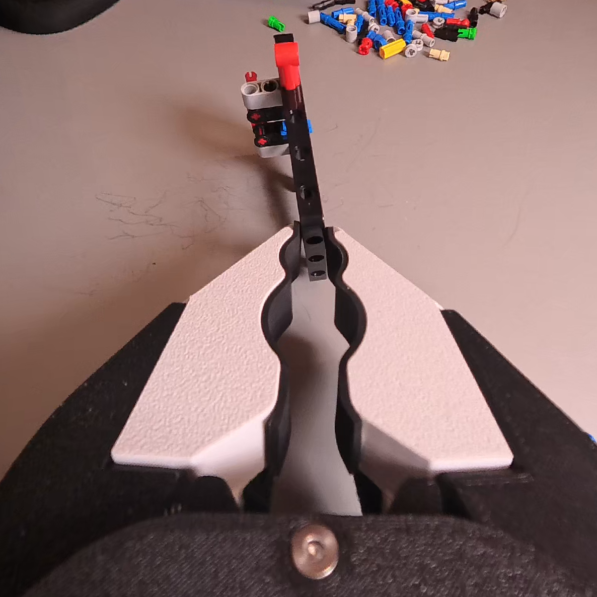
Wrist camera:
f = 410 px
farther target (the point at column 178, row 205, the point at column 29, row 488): The point at column 178, row 205.
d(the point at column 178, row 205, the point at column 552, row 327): 19.0 centimeters.
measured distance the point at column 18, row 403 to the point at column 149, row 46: 24.4 centimeters.
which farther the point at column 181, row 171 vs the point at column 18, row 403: The point at column 181, row 171.
